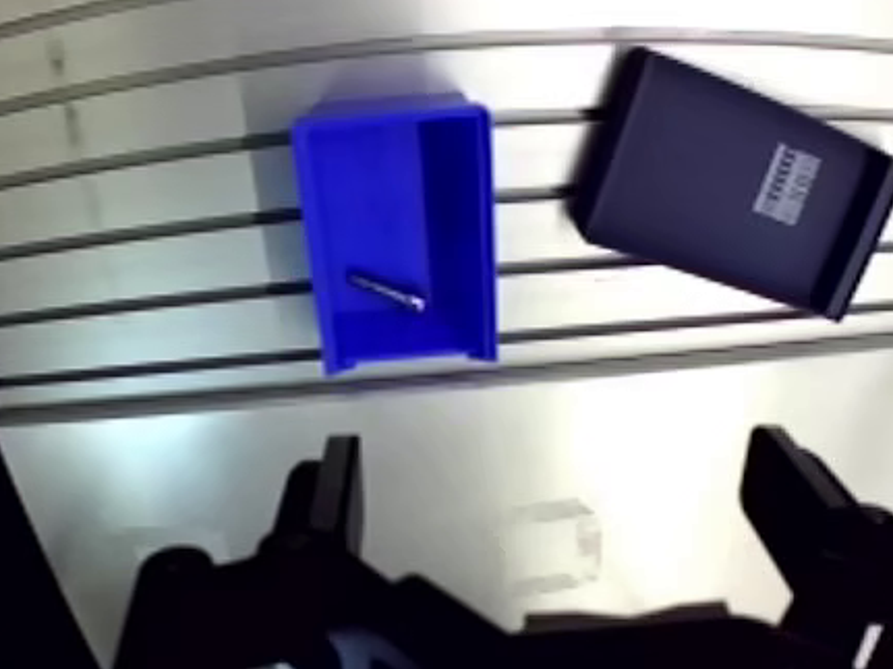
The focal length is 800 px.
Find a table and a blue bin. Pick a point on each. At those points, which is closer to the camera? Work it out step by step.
Table: pixel (164, 212), depth ≈ 48.5 cm
Blue bin: pixel (481, 233), depth ≈ 43.1 cm
Comparison: 43.1 < 48.5
Closer to the camera: blue bin
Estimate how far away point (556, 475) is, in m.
0.582
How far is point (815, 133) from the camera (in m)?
0.466
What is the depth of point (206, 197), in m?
0.483
